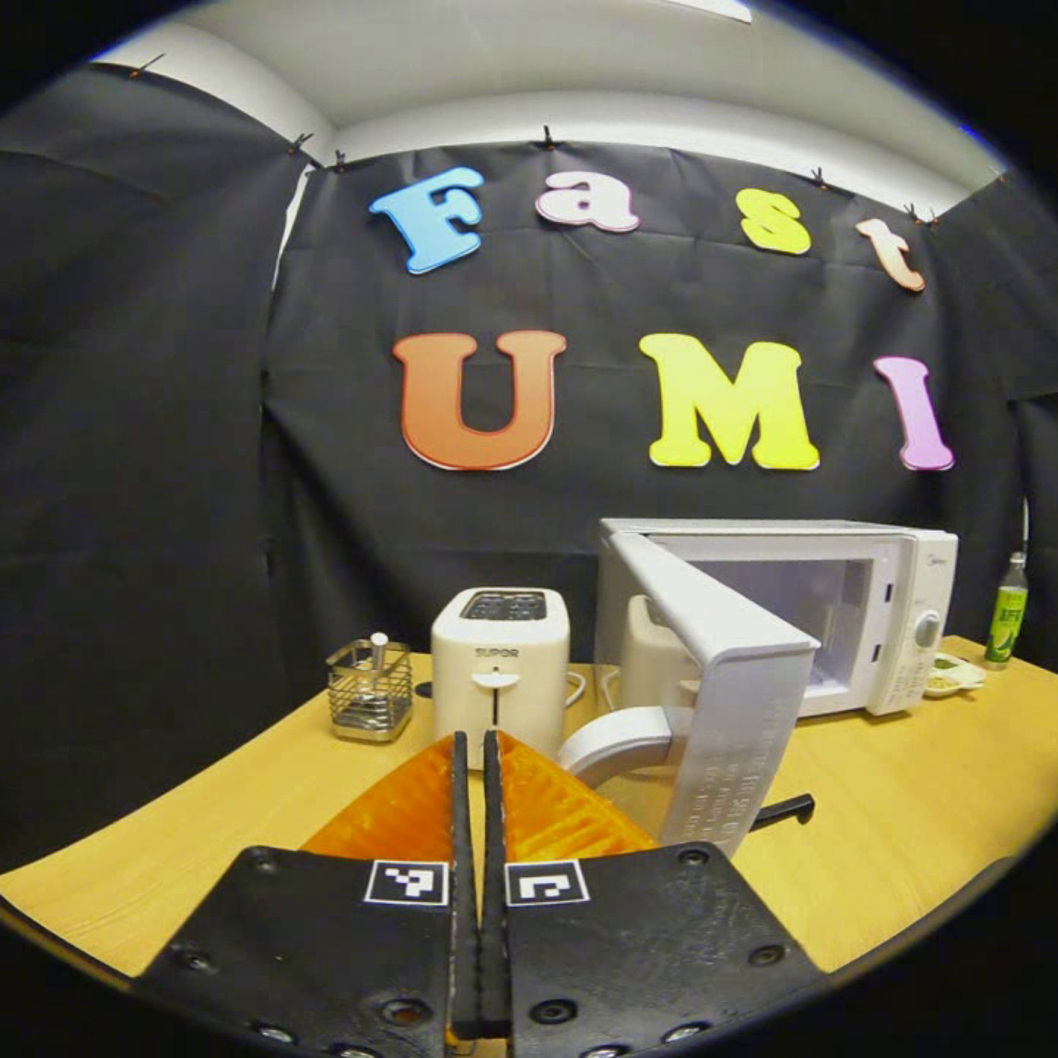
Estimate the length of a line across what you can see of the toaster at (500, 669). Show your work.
Physical size ~ 11.6 cm
Opposite edges: (432, 664), (565, 674)
Size in the image = sqrt((565 - 432)**2 + (674 - 664)**2) = 133 px
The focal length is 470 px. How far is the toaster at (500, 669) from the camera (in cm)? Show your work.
Depth = focal length * physical size / size in the image = 470 * 11.6 / 133 = 41.0 cm
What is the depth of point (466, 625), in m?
0.41
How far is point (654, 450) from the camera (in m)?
0.80
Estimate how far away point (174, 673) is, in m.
0.63
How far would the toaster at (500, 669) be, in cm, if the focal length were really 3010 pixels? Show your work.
Depth = focal length * physical size / size in the image = 3010 * 11.6 / 133 = 262.5 cm
